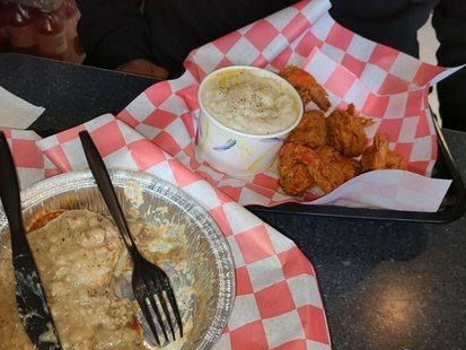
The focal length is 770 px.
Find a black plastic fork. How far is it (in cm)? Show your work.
Pixel: (142, 267)
Edges: (84, 131), (174, 339)
Apparent span = √((174 − 84)² + (339 − 131)²) = 227 px
True span ≈ 17.0 cm
Depth = focal length × true span / apparent span = 770 × 17.0 / 227 = 57.7 cm
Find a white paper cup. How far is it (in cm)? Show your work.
Pixel: (237, 142)
Edges: (212, 165), (288, 82)
Apparent span = √((288 − 212)² + (165 − 82)²) = 113 px
True span ≈ 10.2 cm
Depth = focal length × true span / apparent span = 770 × 10.2 / 113 = 69.5 cm
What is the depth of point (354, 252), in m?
0.673
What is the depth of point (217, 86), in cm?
72.8
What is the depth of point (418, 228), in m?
0.692
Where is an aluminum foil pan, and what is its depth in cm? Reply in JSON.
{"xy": [187, 285], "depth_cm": 62.2}
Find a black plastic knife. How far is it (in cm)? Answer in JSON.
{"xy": [24, 261], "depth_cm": 57.0}
